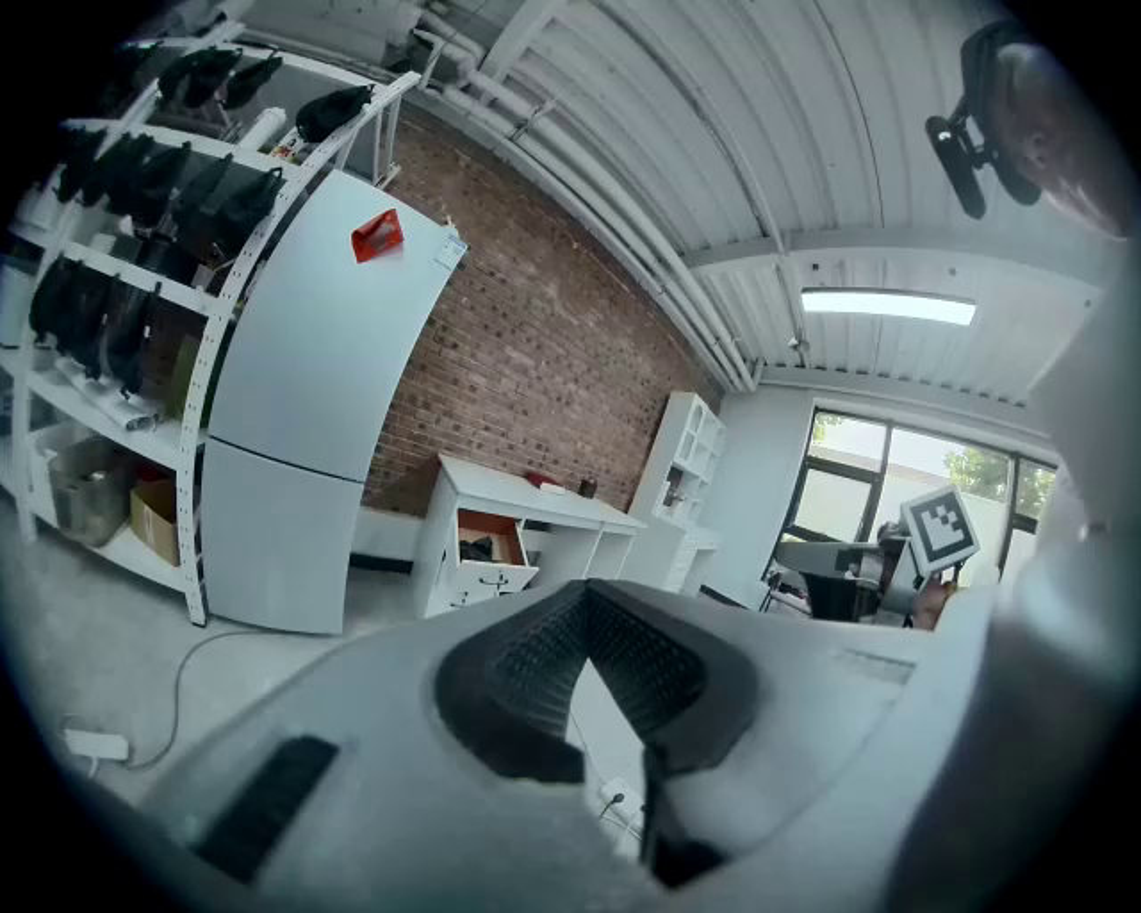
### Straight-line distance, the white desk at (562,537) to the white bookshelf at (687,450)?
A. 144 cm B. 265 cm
A

